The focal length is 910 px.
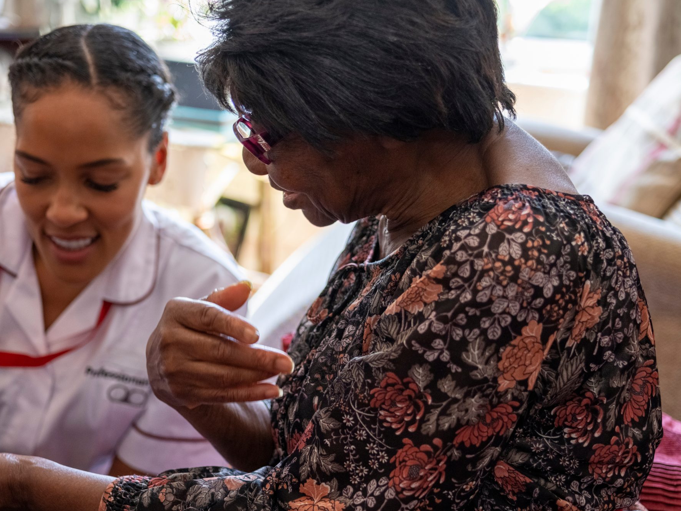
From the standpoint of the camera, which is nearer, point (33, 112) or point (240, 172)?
point (33, 112)

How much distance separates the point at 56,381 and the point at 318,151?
68 cm

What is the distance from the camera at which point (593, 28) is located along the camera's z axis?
11.2 feet

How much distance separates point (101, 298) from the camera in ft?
4.51

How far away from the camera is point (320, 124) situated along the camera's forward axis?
2.83 ft

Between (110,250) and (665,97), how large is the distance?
5.38 feet

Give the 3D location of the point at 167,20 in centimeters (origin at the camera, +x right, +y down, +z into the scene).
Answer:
(-66, -89, 344)

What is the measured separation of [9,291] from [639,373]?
0.92 meters

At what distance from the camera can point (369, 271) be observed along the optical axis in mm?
1024

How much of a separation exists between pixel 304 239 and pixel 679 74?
1658mm

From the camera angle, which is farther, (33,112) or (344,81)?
(33,112)

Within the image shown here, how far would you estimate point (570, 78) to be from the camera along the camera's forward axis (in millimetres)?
3689

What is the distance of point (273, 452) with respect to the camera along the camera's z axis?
1149 millimetres

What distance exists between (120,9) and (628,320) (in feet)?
10.00

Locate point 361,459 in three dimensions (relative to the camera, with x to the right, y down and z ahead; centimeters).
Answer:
(2, 18, 81)

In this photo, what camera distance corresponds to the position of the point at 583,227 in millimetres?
821

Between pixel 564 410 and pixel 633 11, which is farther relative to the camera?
pixel 633 11

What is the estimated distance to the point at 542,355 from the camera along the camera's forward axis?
80 centimetres

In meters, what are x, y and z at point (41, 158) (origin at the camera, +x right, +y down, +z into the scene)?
(-0.41, -0.13, 1.25)

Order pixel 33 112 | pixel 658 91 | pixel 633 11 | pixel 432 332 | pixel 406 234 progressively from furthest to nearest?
1. pixel 633 11
2. pixel 658 91
3. pixel 33 112
4. pixel 406 234
5. pixel 432 332

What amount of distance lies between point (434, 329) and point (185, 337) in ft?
0.93

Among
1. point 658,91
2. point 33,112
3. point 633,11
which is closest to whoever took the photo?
point 33,112

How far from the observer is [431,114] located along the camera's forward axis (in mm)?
860
